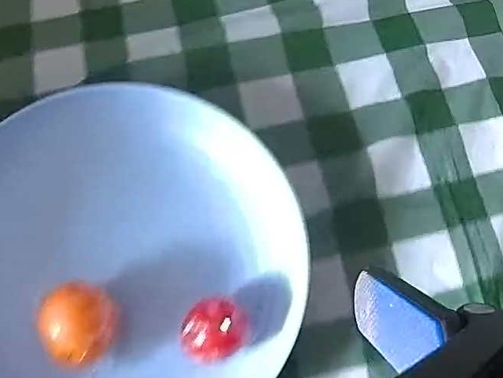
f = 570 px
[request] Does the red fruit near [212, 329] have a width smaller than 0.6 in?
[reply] No
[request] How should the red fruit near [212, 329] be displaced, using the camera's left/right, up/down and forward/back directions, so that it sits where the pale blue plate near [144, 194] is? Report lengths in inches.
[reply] 1.3 in left, 2.2 in up, 2.2 in forward
